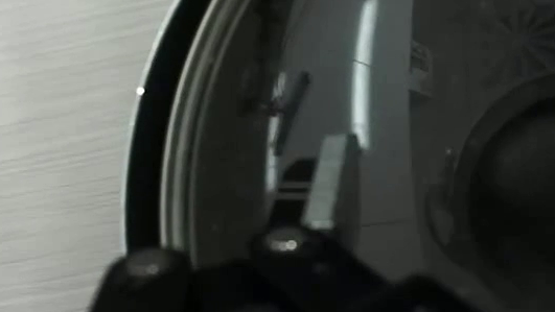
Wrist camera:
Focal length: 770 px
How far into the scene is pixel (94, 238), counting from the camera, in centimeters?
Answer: 36.8 centimeters.
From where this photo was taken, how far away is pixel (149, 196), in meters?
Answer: 0.248 meters.
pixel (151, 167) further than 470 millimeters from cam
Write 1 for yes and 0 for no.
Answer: 0
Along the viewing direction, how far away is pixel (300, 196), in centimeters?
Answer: 13.9 centimeters.
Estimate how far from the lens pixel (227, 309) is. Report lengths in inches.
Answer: 4.5 inches.
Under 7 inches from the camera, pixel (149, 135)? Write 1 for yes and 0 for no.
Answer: 0
